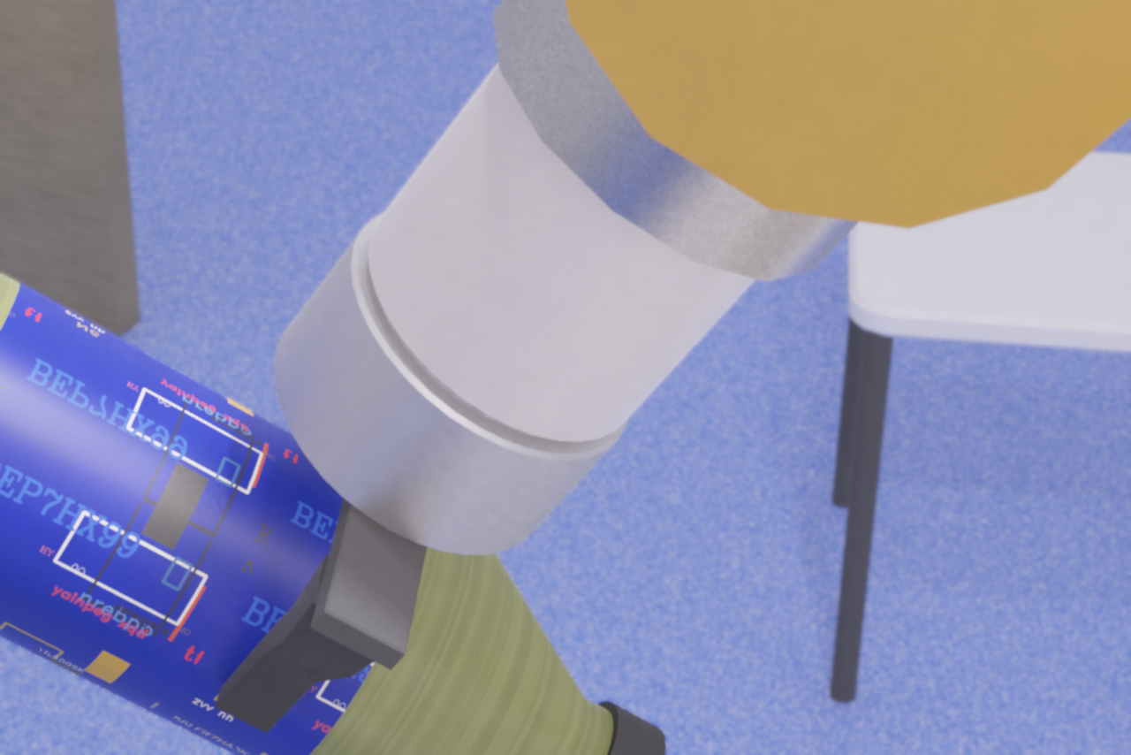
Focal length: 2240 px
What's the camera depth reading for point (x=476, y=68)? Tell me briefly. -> Roughly 3.86 m from the viewpoint.
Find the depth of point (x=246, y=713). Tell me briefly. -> 0.45 m from the camera.
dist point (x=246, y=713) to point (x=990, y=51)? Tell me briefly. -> Somewhere around 0.21 m.
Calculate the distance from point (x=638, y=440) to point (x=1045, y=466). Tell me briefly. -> 0.50 m or so.
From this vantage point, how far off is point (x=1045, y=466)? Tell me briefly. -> 2.74 m from the camera.
